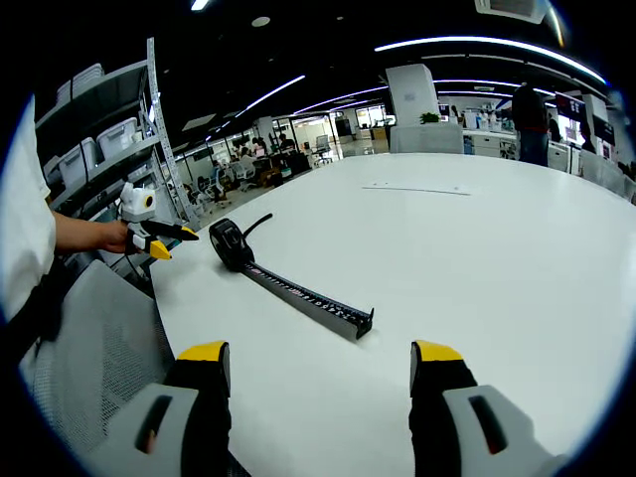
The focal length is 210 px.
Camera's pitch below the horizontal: 27°
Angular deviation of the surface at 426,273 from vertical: 90°
